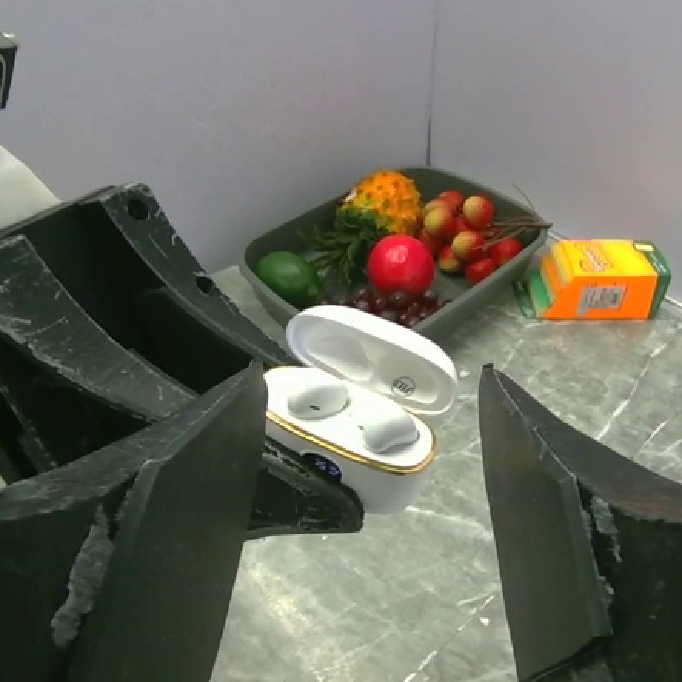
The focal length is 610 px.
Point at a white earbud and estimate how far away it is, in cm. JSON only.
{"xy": [324, 396], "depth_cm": 16.8}
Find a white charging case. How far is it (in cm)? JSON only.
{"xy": [385, 362], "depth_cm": 17.7}
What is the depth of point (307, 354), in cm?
18.1
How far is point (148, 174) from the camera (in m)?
0.686
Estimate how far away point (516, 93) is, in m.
0.817
